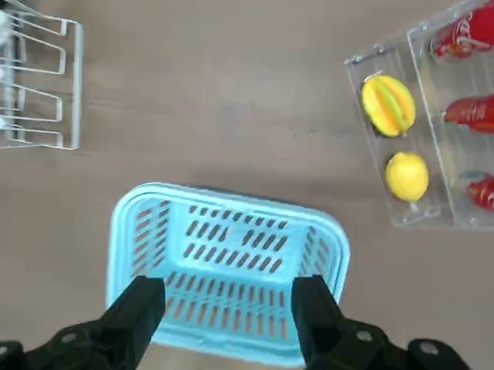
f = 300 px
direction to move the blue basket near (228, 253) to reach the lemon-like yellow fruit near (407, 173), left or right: right
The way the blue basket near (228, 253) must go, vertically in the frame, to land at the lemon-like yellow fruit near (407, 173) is up.
